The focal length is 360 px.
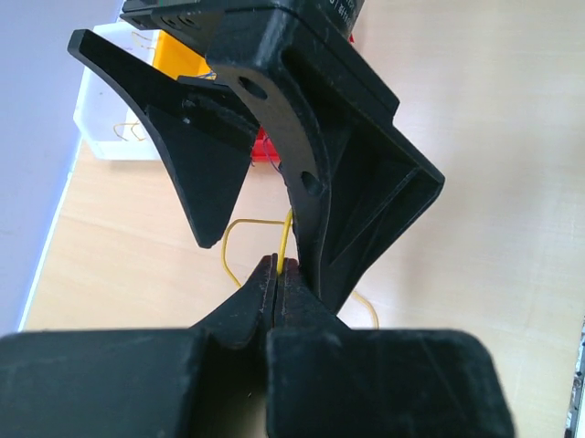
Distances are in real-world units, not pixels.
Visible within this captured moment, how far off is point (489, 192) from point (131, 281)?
0.470 meters

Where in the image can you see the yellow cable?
[284,232]

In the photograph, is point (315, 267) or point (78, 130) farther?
point (78, 130)

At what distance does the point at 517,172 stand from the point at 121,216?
51.8 cm

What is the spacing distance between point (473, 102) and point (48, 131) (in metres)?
0.598

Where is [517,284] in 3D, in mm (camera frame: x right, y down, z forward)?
(221, 60, 352)

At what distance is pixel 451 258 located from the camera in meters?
0.376

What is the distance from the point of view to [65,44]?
0.540 meters

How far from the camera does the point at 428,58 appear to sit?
0.418 metres

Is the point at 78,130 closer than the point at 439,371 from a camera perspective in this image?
No

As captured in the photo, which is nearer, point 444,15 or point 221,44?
point 221,44

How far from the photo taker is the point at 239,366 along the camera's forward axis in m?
0.046

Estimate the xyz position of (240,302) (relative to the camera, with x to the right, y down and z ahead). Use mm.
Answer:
(-14, 21, 95)

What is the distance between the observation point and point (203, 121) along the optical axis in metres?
0.185

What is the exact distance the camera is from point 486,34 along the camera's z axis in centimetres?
40.1

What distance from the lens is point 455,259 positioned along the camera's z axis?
0.374 m

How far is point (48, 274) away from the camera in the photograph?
1.829 feet

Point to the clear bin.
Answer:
[99, 123]

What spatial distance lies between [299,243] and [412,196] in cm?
4.9
